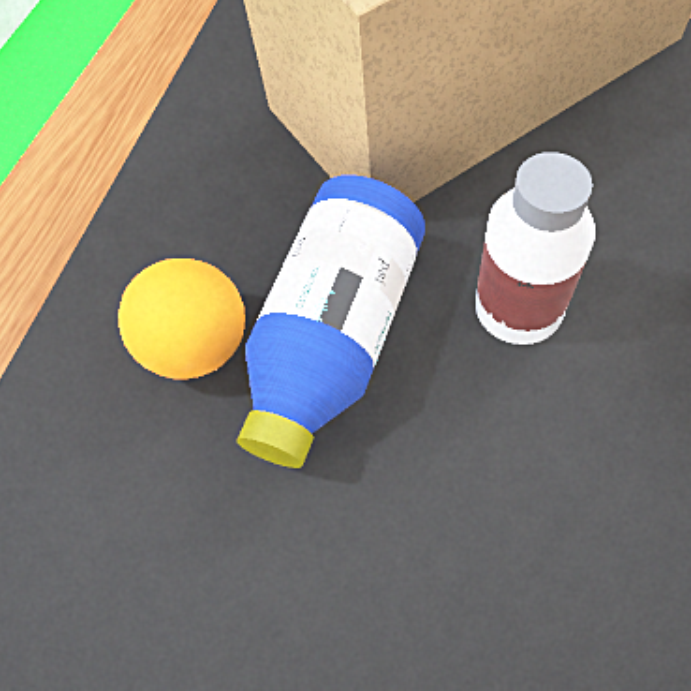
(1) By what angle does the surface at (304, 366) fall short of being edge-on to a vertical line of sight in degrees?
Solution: 56°.
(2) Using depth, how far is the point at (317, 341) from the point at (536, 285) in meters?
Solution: 0.10 m.
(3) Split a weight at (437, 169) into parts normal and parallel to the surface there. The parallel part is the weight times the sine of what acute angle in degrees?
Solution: 90°.
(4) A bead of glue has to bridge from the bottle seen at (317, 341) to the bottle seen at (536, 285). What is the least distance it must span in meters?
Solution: 0.03 m.
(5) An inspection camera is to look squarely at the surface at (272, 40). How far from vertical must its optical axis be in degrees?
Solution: 90°.
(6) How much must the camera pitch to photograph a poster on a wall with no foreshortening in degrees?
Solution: 64°.
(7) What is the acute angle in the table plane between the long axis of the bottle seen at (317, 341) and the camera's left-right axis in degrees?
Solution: 70°.
